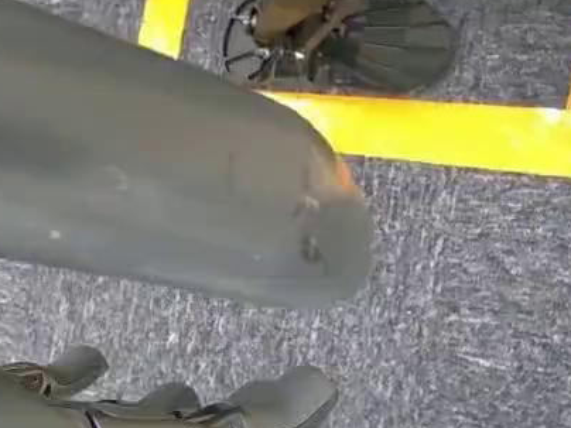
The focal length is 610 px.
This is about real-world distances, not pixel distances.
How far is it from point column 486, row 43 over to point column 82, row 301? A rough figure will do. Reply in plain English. Between point column 486, row 43 and point column 82, row 301, the distance is 54 cm.
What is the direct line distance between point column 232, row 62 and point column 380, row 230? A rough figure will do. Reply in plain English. The direct distance between point column 232, row 62 and point column 380, row 230 works out to 25 cm.
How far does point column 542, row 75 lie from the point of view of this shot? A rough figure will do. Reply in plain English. The distance from the camera to point column 542, row 75 is 63 cm.
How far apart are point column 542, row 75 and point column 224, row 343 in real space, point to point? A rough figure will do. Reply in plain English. The 3D distance between point column 542, row 75 and point column 224, row 343 comes to 42 cm.
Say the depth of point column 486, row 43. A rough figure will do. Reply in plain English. The camera sees point column 486, row 43 at a depth of 64 cm.
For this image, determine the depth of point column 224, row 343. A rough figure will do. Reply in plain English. The camera is separated from point column 224, row 343 by 69 cm.
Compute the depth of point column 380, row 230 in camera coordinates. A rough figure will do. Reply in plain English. From where the picture was taken, point column 380, row 230 is about 65 cm away.
